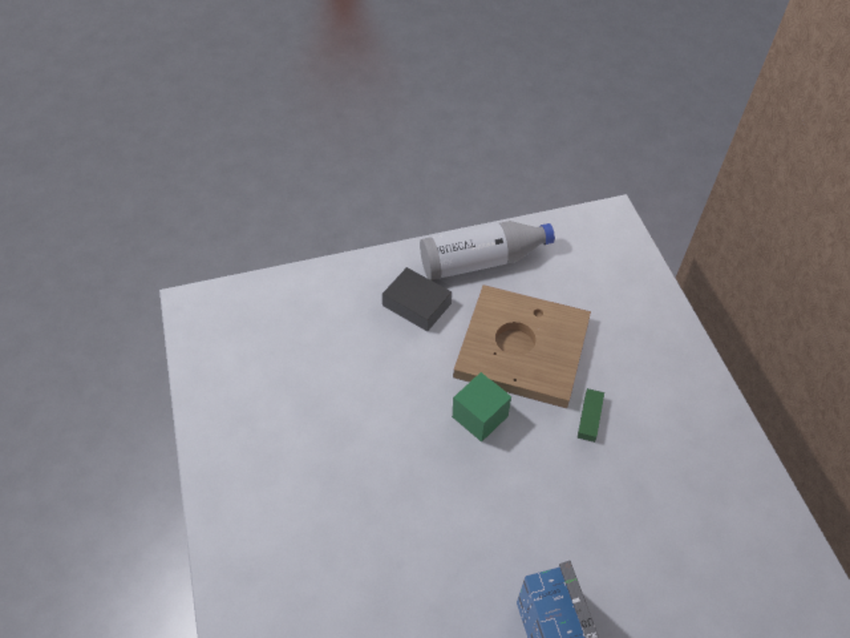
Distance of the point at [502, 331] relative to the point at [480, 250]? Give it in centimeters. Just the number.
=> 12
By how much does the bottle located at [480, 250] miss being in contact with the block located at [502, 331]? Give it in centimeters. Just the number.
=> 3
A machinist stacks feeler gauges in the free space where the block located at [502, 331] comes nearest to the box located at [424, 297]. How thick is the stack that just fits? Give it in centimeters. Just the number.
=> 4
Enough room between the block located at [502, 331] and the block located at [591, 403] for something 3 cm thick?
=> no
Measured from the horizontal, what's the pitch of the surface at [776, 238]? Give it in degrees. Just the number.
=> 90
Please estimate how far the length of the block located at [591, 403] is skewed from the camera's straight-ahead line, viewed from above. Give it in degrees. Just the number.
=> 15
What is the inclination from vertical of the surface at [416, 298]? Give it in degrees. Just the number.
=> 90
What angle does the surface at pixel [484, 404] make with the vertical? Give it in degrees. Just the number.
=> 90
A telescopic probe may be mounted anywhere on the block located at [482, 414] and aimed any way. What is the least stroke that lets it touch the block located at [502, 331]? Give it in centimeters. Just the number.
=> 1
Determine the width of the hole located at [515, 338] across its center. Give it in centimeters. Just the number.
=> 5
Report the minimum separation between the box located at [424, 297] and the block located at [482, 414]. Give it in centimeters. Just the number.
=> 12
